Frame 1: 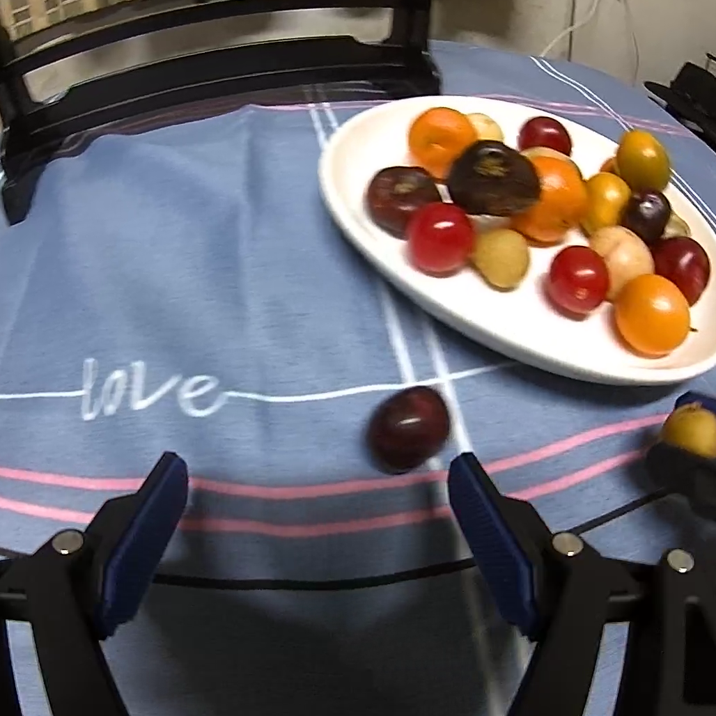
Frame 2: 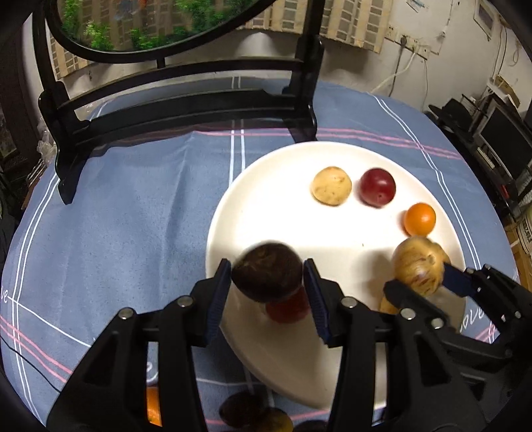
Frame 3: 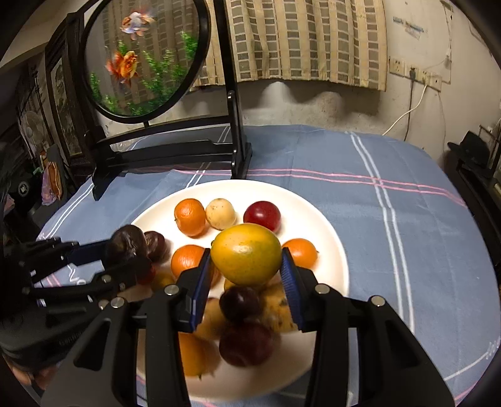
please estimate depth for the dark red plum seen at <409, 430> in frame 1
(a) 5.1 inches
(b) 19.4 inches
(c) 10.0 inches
(a) 5.1 inches
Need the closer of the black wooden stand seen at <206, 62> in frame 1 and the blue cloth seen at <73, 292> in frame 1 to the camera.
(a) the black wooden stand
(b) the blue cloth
(b) the blue cloth
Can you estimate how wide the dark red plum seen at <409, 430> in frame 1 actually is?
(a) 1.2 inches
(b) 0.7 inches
(a) 1.2 inches
